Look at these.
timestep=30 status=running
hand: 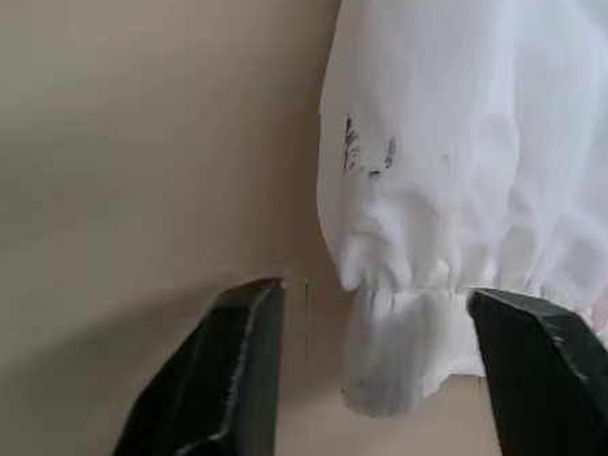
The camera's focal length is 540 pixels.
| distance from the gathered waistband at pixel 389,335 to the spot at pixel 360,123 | 3.8 centimetres |
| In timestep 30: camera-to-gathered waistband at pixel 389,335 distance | 9.7 centimetres |
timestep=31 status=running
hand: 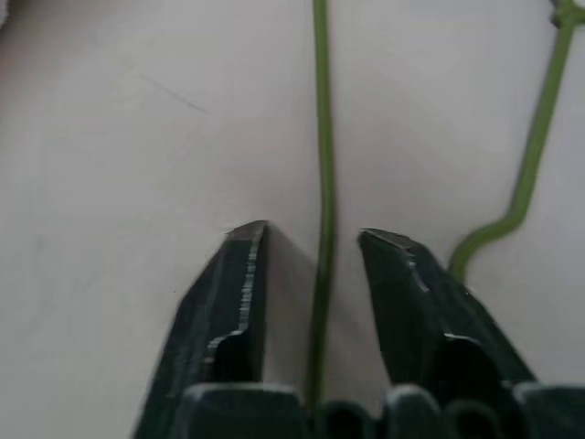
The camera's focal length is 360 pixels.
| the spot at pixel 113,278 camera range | 10.1 centimetres |
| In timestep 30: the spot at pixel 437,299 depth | 10.0 centimetres |
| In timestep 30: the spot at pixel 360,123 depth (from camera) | 9.4 centimetres |
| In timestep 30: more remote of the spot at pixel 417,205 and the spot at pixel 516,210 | The spot at pixel 516,210 |
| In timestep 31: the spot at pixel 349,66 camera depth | 11.3 centimetres |
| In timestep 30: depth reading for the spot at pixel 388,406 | 10.1 centimetres |
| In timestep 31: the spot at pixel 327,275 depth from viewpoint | 10.0 centimetres |
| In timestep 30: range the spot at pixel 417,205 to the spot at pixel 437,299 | 2.0 centimetres |
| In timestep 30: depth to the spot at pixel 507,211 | 11.2 centimetres |
